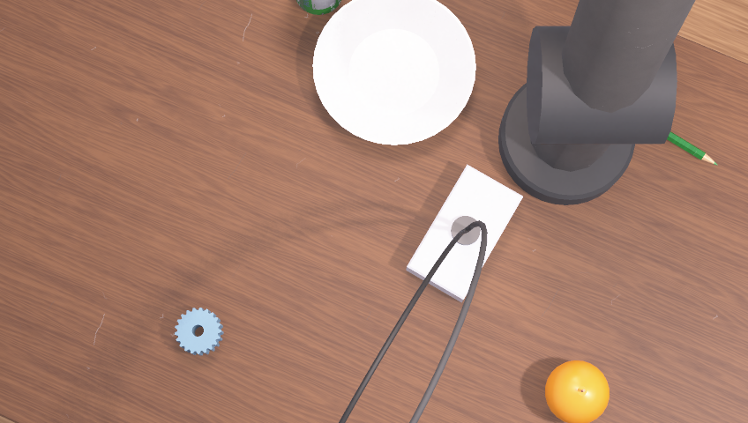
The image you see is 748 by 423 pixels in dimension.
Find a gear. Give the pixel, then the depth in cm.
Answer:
(190, 330), 118.8 cm

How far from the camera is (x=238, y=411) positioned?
1.192m

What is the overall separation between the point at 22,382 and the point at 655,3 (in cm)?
74.2

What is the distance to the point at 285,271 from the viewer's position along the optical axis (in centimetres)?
122.1

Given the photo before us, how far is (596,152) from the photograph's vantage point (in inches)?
45.03

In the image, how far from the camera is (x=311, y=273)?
1221mm

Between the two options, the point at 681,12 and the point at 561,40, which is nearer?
the point at 681,12

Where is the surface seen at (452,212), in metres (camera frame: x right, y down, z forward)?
(0.081, 0.001, 1.204)

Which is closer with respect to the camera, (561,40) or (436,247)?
(561,40)

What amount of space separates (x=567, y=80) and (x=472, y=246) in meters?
0.253

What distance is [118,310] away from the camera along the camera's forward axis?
121.3cm

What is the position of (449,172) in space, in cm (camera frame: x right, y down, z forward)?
(8.0, -4.1, 124.2)

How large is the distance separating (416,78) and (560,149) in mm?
197

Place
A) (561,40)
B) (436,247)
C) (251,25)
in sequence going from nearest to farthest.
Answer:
1. (561,40)
2. (436,247)
3. (251,25)

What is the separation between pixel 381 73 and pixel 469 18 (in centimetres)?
11.5

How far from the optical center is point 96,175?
124.1 cm

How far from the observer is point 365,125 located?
4.056ft

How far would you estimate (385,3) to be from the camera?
126.1 centimetres
